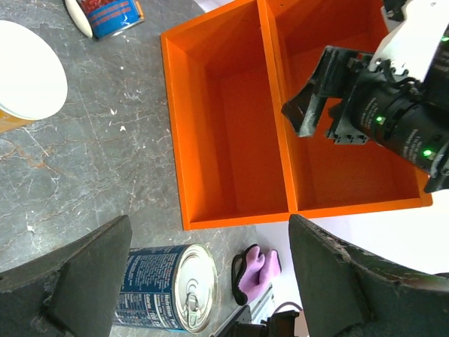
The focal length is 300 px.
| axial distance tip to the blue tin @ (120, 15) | 28.4 cm |
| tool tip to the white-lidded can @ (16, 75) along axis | 10.0 cm |
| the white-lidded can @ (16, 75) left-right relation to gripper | left |
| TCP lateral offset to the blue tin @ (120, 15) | 10.3 cm left |
